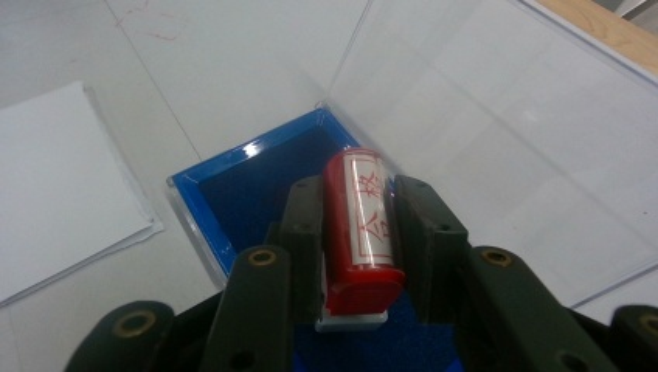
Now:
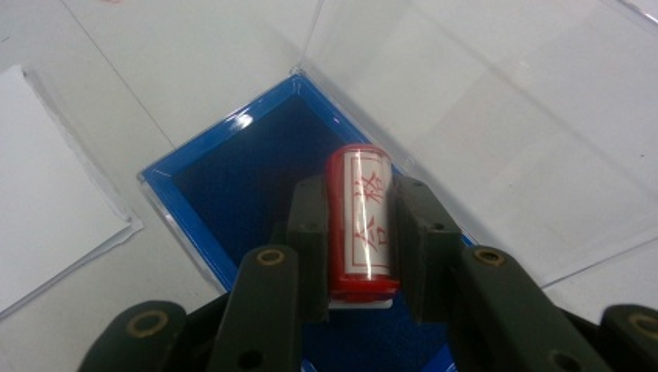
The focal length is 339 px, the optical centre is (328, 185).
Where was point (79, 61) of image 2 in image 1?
[131, 82]
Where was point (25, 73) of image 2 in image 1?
[85, 88]
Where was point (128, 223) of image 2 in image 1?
[150, 223]
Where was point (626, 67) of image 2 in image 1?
[627, 132]
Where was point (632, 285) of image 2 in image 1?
hidden
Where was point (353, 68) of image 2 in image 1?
[372, 110]
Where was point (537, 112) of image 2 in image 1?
[543, 163]
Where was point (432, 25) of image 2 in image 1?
[446, 80]
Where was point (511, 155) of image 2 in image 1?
[517, 200]
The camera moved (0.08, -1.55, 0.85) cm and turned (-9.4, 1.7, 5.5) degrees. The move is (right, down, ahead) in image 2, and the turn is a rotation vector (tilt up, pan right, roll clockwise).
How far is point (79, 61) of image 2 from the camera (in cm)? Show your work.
Match in image 1: (131, 82)
Lens distortion: small
Corrected for the turn = (131, 82) rotated by (9.4, -1.7, -5.5) degrees = (92, 37)
Parallax in y = 37 - 61 = -24 px
Pixels from centre = 37 - 185 = -148 px
Depth = (focal length * move down - pixels from centre * move ahead) / parallax = (339 * (-1.55) - (-148) * 0.85) / (-24) = (-525.45 - (-125.8)) / (-24) = -399.65 / (-24) = 16.7 cm
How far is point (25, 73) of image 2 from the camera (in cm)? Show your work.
Match in image 1: (85, 88)
Lens distortion: small
Corrected for the turn = (85, 88) rotated by (9.4, -1.7, -5.5) degrees = (43, 48)
Parallax in y = 48 - 73 = -25 px
Pixels from centre = 48 - 185 = -137 px
Depth = (focal length * move down - pixels from centre * move ahead) / parallax = (339 * (-1.55) - (-137) * 0.85) / (-25) = (-525.45 - (-116.45)) / (-25) = -409 / (-25) = 16.4 cm
